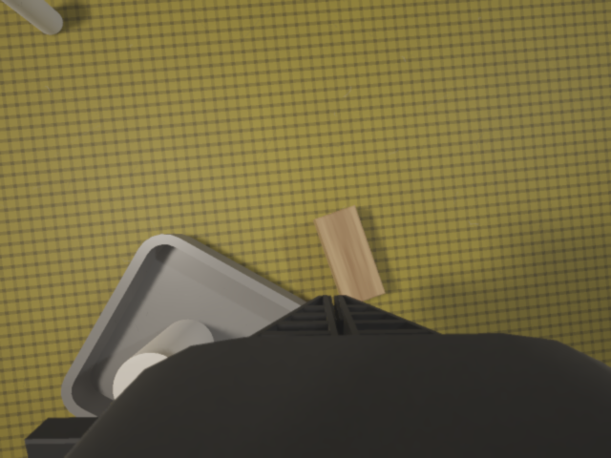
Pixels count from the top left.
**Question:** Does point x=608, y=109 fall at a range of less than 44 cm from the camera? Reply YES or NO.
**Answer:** YES.

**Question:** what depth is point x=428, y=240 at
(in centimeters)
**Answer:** Maybe 26.0 cm.

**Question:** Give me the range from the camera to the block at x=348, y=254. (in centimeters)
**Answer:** 22.6 cm.

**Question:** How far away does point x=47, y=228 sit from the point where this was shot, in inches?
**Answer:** 9.7 in or so.

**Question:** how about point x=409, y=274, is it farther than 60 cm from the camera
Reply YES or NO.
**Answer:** NO.

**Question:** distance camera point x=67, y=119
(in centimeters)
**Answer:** The camera is 24.6 cm from point x=67, y=119.

